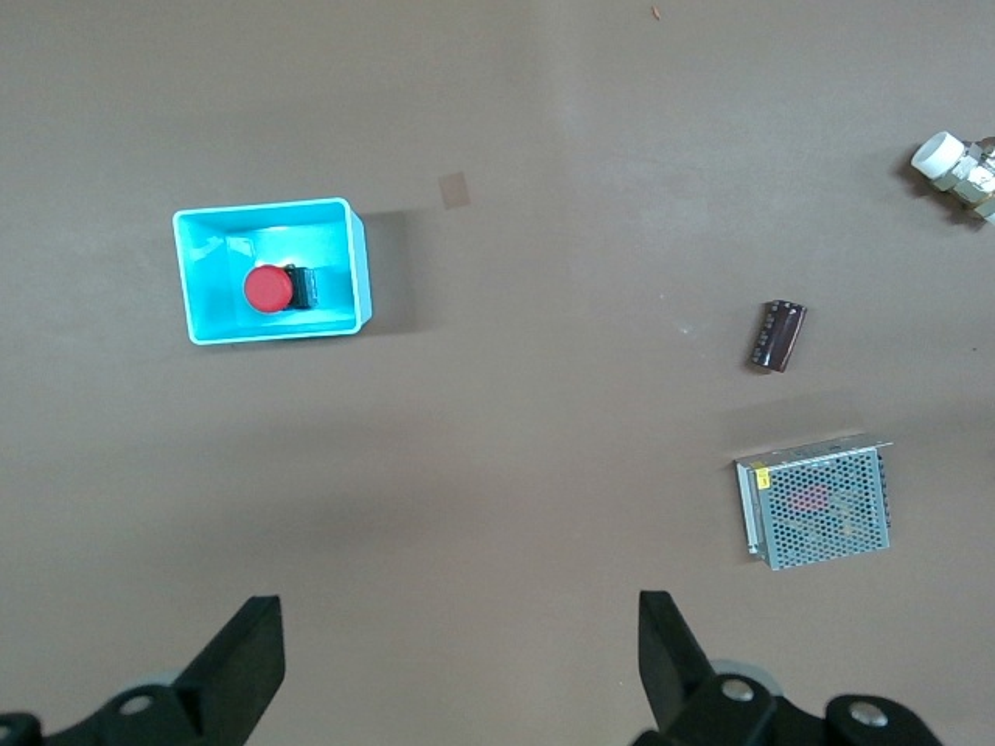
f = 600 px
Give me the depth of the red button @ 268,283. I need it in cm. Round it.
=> 48
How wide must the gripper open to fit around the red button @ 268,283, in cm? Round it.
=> 4
